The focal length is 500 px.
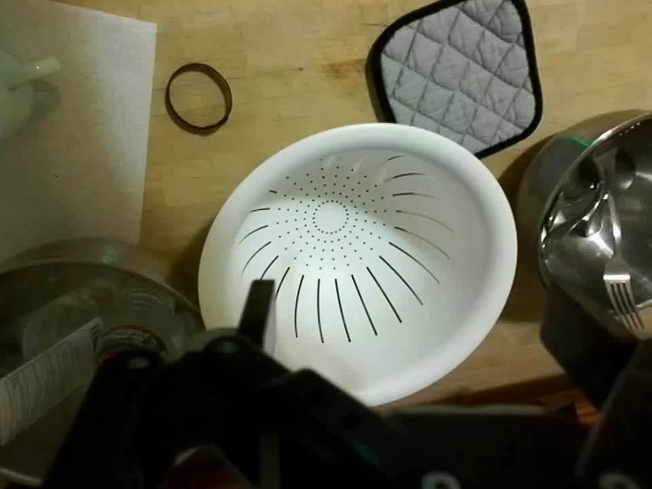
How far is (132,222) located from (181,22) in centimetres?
19.5

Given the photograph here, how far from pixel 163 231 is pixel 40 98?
0.161 m

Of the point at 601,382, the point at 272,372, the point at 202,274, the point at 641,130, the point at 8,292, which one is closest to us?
the point at 272,372

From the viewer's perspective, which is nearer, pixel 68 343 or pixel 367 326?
pixel 68 343

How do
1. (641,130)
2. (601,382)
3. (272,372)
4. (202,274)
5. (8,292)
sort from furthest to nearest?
1. (641,130)
2. (8,292)
3. (202,274)
4. (601,382)
5. (272,372)

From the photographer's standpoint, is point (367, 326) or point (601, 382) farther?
point (367, 326)

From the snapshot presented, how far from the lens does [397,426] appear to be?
0.084m

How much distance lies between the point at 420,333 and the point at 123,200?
1.055ft

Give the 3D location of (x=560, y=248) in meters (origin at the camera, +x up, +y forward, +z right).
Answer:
(-0.004, 0.564, 0.262)

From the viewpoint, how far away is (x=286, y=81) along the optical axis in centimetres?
46.7

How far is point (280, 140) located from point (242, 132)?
0.037 m

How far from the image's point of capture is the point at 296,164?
371mm

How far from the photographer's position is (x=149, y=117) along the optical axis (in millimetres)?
459

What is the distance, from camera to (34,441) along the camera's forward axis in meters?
0.475

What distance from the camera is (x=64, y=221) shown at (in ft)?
1.591

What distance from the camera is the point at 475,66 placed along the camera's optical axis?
1.592 feet

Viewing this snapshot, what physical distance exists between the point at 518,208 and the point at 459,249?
0.089 metres

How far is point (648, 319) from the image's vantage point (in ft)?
2.326

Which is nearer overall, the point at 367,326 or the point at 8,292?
the point at 8,292

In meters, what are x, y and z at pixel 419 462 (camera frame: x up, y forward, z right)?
(-0.032, 0.073, 0.014)

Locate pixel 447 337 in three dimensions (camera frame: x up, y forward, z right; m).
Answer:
(-0.087, 0.473, 0.114)

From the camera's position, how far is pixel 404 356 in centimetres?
49.0

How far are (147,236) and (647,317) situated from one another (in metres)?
0.670
